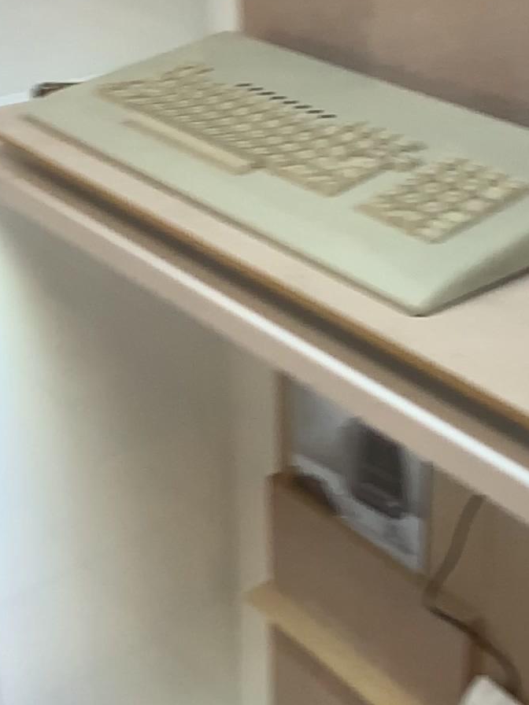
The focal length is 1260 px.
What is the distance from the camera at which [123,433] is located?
1.33 meters

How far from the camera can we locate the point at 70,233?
0.94 metres

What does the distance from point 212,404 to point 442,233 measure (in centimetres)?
21

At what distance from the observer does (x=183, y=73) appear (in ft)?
3.41

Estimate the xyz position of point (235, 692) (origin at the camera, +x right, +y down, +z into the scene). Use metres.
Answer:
(-0.03, 0.42, 1.63)

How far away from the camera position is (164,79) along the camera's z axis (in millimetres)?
1030

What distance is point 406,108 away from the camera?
958 mm

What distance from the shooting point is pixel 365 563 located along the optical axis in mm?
1121

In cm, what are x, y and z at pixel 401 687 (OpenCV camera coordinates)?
(9, 23, 89)

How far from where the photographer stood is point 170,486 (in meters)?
1.45

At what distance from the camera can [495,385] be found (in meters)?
0.70

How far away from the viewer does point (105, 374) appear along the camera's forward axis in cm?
122

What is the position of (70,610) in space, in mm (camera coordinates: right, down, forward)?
(-226, 299, 1547)
